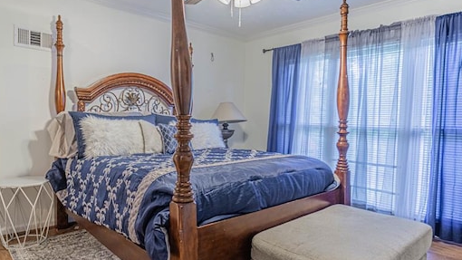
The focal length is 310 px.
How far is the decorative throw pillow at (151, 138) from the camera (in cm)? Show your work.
Edges: (148, 121), (153, 153)
Actual size: about 31.4 cm
Apparent size = sqrt((153 - 148)^2 + (153 - 121)^2) = 32 px
Depth = focal length * actual size / apparent size = 310 * 31.4 / 32 = 304.2 cm
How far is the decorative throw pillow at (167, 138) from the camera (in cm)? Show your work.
Edges: (167, 123), (167, 153)
Actual size: about 30.2 cm
Apparent size = 153 - 123 = 30 px
Depth = focal length * actual size / apparent size = 310 * 30.2 / 30 = 312.1 cm
